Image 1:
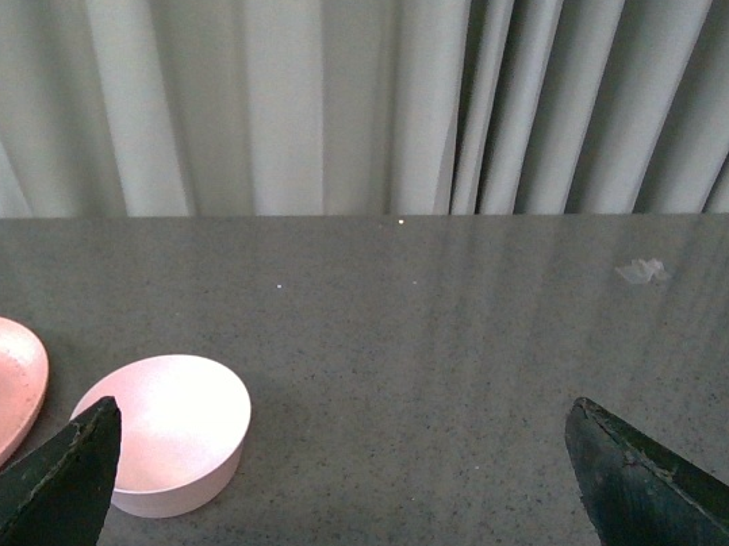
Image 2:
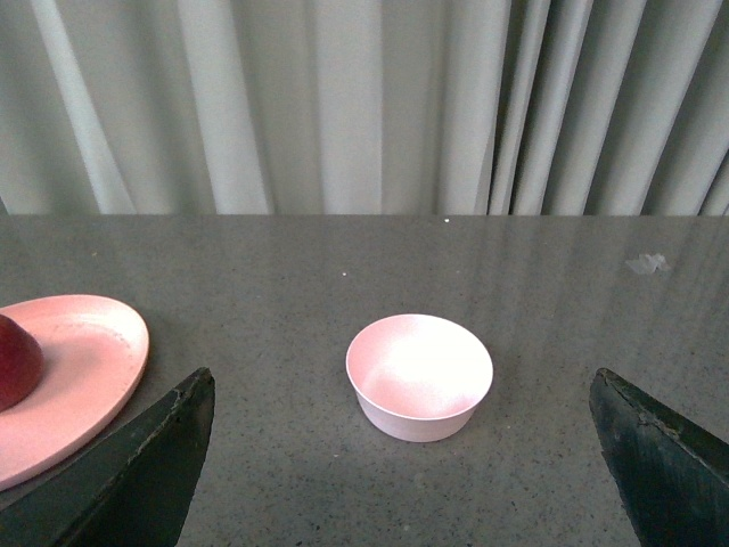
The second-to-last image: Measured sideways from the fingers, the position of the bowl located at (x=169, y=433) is 10.6 cm to the left.
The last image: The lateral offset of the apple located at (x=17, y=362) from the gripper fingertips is 30.5 cm to the left.
